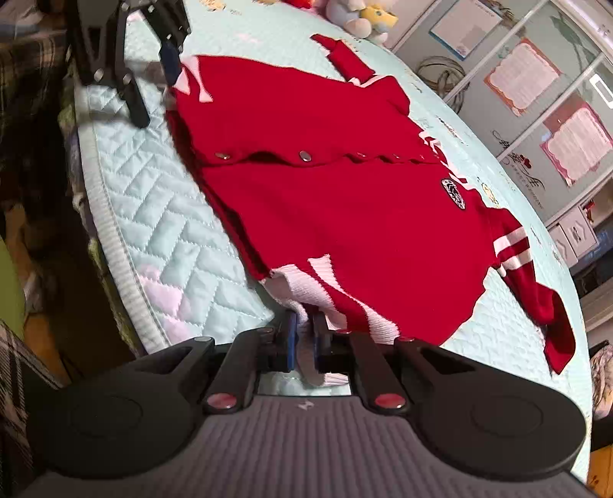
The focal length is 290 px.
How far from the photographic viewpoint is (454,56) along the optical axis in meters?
1.831

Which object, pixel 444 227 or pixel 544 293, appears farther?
pixel 544 293

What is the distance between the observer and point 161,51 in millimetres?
188

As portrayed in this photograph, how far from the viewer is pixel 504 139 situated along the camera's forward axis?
184.8cm

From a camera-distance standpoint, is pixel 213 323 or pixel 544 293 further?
pixel 544 293

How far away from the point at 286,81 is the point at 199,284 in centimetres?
31.4

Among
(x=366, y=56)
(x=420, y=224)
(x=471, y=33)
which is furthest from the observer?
(x=471, y=33)

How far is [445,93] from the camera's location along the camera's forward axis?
6.684 feet

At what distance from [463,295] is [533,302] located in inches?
10.58

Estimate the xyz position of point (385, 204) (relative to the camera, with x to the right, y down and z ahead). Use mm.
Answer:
(80, -48, 291)

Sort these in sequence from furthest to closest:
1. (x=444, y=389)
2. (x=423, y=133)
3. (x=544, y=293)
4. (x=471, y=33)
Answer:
(x=471, y=33)
(x=423, y=133)
(x=544, y=293)
(x=444, y=389)

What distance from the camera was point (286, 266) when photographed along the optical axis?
0.175 meters

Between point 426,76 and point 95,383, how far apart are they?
9.251 ft

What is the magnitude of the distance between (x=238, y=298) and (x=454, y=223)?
338 millimetres

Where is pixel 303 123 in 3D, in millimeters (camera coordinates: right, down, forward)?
(-6, -139, 293)

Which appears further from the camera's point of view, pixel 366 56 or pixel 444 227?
pixel 366 56

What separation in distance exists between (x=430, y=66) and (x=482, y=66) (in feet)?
1.636

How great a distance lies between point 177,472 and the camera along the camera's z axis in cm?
3.7

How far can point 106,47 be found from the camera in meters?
0.125

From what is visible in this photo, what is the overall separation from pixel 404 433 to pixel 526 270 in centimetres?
49.7

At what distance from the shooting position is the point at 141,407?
0.050 metres

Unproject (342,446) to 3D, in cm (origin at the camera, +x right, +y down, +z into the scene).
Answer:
(0.7, 3.9, 4.7)

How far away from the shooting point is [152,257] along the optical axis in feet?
0.484
